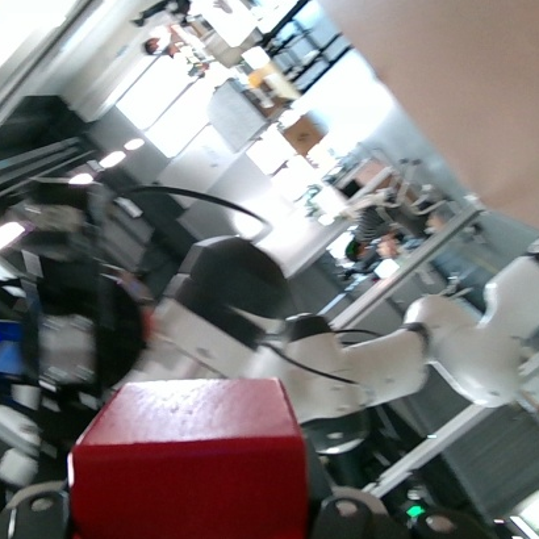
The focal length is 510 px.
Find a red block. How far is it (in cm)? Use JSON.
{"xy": [188, 469], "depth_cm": 11.6}
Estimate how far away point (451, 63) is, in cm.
93.8
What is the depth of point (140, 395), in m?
0.15
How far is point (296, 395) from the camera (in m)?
0.61
